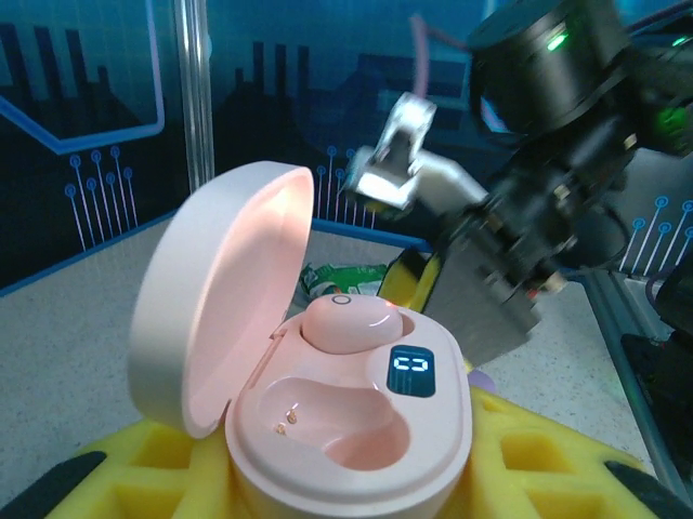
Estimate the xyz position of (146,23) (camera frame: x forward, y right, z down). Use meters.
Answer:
(0.674, -0.323, -0.381)

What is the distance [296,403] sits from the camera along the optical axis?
7.2 cm

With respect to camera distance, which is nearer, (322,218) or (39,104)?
(39,104)

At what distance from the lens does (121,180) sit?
2.274 feet

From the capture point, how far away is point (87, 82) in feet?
1.964

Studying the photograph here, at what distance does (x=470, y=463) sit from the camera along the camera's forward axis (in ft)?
0.201

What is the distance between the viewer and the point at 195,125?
0.808 meters

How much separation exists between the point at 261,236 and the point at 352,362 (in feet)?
0.106

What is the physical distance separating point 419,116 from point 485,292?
3.81 inches

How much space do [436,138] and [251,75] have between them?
13.93 inches

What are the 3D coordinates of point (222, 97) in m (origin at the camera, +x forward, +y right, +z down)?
(0.795, -0.235, -0.306)

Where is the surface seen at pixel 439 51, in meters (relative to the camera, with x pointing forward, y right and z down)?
(0.652, 0.144, -0.324)

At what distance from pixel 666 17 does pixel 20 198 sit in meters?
0.686

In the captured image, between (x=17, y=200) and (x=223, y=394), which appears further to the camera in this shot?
(x=17, y=200)

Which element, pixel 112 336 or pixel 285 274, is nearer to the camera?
pixel 285 274

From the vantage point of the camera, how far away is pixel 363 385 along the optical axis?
7.2 cm

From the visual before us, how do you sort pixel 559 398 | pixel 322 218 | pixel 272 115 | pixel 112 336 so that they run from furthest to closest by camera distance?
pixel 322 218 → pixel 272 115 → pixel 112 336 → pixel 559 398

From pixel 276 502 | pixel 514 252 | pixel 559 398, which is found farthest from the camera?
pixel 559 398

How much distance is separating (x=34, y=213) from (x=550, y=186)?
2.058ft

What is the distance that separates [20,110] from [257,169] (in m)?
0.619

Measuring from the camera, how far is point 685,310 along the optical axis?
1.218 feet

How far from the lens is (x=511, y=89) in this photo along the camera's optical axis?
22.3cm

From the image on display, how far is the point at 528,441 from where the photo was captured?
0.068 meters
